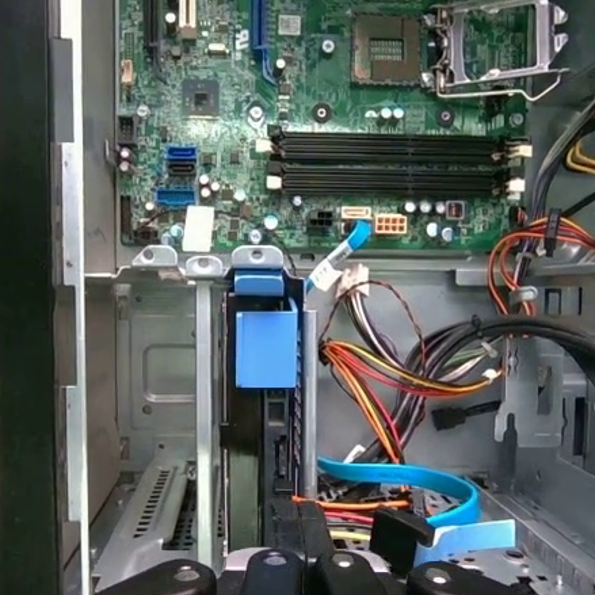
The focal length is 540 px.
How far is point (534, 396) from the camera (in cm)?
29.0
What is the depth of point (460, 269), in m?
0.332
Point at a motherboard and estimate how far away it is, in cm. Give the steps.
Pixel: (281, 107)
Edge pixels: (118, 118), (525, 118)
Span in the image = 525 - 118 = 407 px
True span: about 24.2 cm
Distance = focal length * true span / span in the image = 540 * 24.2 / 407 = 32.1 cm
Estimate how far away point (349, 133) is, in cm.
31.5
